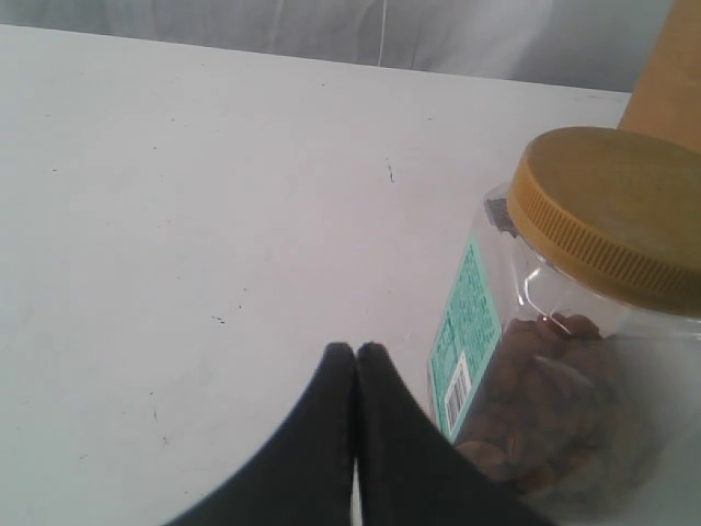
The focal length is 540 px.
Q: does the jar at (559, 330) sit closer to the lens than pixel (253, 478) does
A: no
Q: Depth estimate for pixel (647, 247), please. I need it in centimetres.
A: roughly 16.4 centimetres
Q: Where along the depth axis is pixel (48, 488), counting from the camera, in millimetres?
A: roughly 238 millimetres
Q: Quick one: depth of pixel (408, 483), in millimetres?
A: roughly 67 millimetres
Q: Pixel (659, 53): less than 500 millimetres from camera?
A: yes
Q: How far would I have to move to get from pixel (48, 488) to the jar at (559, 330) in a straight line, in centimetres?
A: roughly 22.3 centimetres
